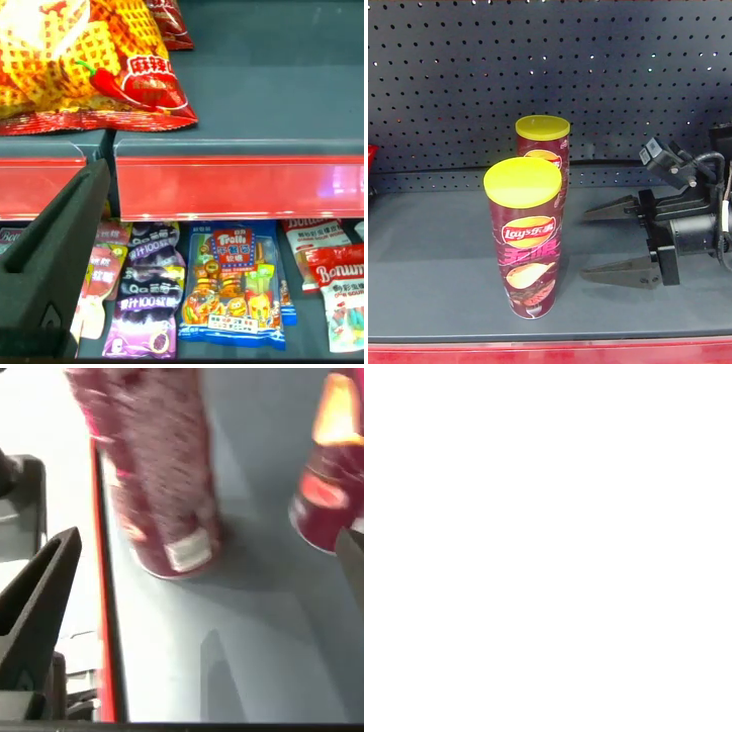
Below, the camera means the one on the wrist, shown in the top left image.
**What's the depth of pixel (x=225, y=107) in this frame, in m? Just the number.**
0.261

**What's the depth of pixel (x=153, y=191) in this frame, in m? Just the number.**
0.260

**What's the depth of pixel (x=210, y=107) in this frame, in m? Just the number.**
0.263

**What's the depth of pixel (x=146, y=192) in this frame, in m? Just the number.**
0.261

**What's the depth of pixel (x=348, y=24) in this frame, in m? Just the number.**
0.352

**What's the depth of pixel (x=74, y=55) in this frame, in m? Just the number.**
0.234

